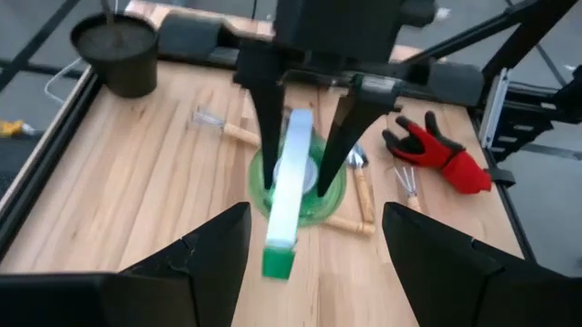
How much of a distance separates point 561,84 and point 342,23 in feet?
10.577

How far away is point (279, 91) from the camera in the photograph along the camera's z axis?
0.174m

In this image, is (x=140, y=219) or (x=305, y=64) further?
(x=140, y=219)

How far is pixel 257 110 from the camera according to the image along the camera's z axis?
182 millimetres

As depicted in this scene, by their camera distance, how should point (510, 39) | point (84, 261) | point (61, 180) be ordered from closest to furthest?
1. point (84, 261)
2. point (61, 180)
3. point (510, 39)

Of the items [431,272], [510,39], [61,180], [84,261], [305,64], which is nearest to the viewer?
[431,272]

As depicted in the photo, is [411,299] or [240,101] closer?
[411,299]

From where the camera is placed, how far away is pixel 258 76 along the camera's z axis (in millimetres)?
170

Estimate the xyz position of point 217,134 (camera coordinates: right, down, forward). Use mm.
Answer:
(-125, -49, 505)

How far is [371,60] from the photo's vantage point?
4.72 inches

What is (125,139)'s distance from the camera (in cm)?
47.2

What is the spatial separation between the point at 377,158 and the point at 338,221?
160 millimetres

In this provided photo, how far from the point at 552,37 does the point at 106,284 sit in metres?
3.914

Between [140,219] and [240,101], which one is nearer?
[140,219]

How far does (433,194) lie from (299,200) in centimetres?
43.4

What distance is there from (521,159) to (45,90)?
2.769m

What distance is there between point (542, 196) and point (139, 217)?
7.015 feet

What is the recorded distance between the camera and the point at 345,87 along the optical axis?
2.033 feet

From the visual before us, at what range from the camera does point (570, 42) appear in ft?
9.171

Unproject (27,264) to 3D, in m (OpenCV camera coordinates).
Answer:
(-0.316, 0.122, 0.354)

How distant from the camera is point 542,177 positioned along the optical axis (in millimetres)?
1799

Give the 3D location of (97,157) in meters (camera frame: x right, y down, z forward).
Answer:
(-0.292, -0.009, 0.447)

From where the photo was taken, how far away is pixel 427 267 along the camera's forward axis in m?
0.077
